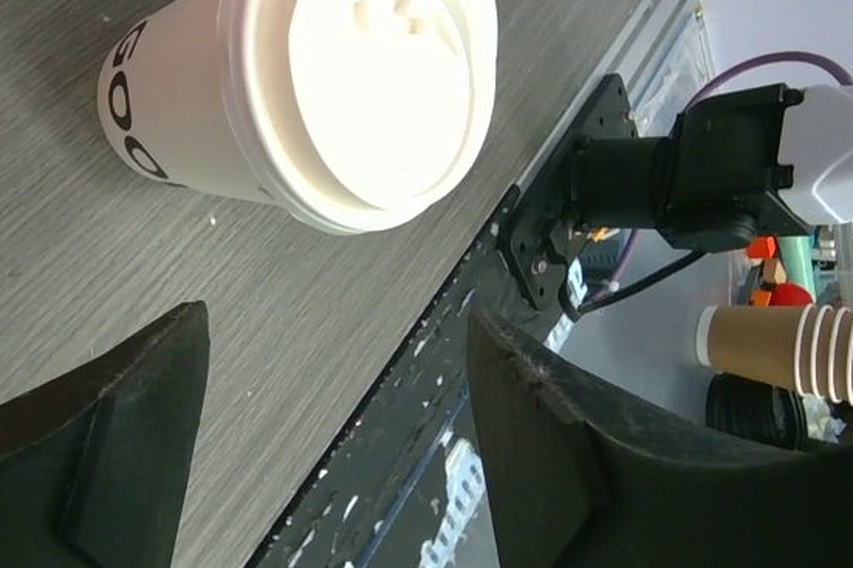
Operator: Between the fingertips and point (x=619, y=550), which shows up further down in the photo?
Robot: Point (x=619, y=550).
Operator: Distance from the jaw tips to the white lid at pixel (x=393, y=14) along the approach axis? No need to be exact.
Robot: ~3 in.
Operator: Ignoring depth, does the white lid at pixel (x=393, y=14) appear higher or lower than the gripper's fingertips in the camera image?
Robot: Higher.
